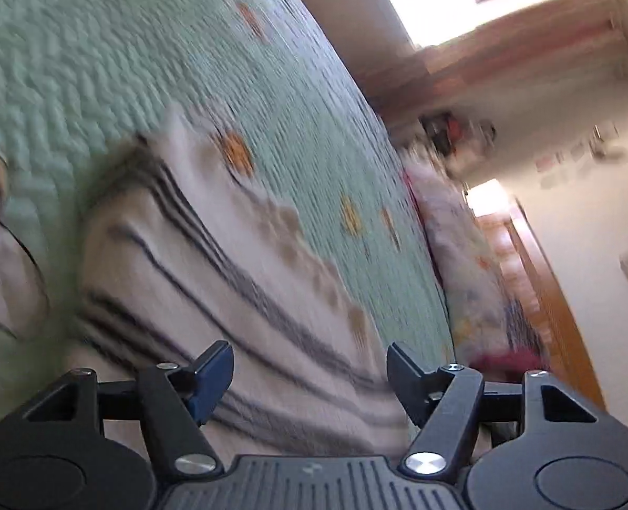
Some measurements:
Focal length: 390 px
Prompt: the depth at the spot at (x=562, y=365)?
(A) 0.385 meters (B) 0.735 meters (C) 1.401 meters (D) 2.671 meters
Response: (C)

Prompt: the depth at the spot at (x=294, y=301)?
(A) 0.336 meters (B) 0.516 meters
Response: (A)

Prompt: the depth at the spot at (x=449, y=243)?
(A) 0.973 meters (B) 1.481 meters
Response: (B)

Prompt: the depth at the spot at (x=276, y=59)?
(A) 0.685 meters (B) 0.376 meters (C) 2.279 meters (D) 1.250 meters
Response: (A)

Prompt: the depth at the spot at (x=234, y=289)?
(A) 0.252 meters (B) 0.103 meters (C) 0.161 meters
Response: (A)

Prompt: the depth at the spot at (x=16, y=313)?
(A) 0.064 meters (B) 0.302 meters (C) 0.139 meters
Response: (C)

